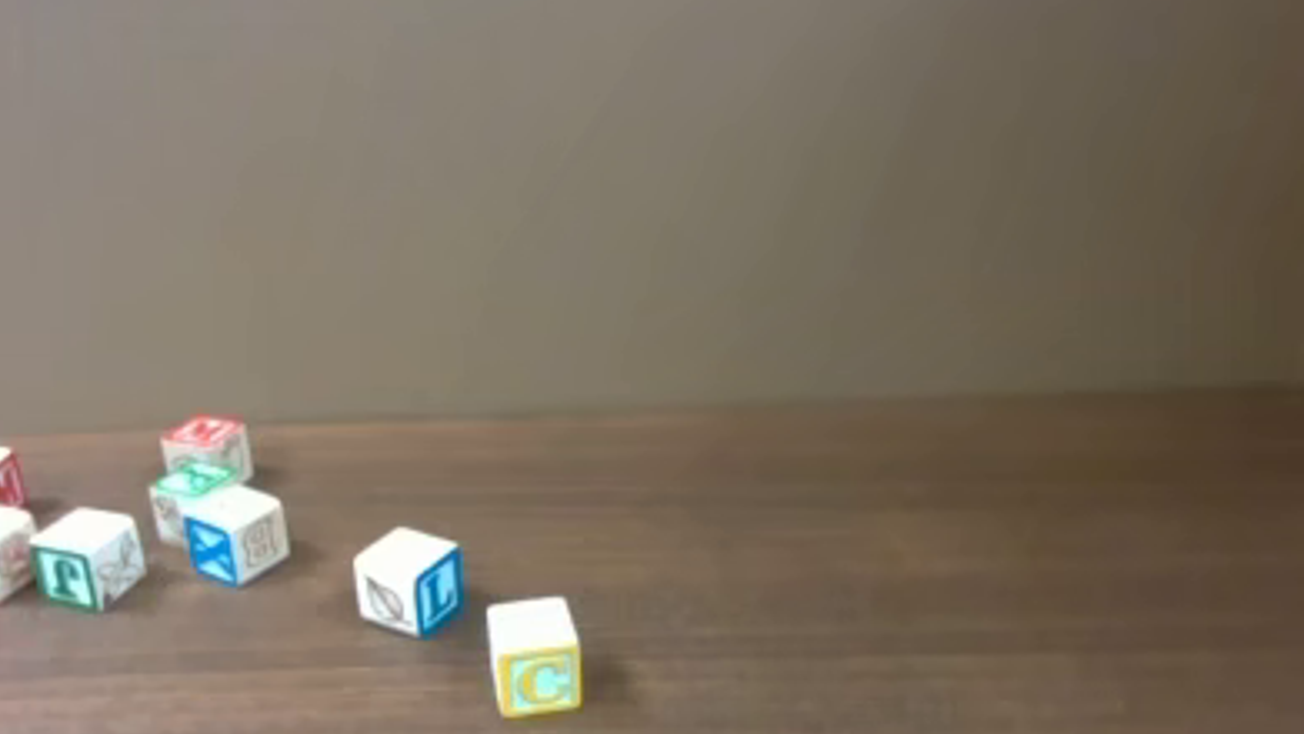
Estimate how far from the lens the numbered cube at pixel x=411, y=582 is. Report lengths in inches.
around 16.7 in
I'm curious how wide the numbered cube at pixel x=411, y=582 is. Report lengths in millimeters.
around 41 mm
